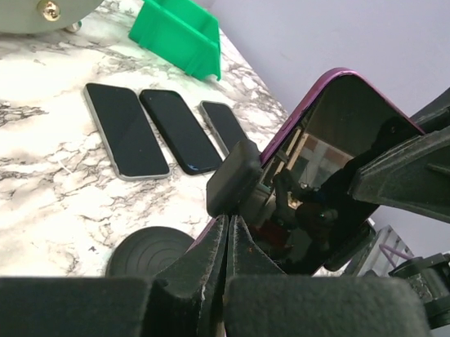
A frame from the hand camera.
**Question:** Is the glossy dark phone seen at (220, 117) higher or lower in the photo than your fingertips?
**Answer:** Higher.

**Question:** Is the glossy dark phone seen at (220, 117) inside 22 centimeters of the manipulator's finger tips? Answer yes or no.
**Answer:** No.

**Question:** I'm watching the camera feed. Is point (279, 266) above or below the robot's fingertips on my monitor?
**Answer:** Below.

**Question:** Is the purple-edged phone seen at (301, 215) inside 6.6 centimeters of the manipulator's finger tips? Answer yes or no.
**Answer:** Yes.

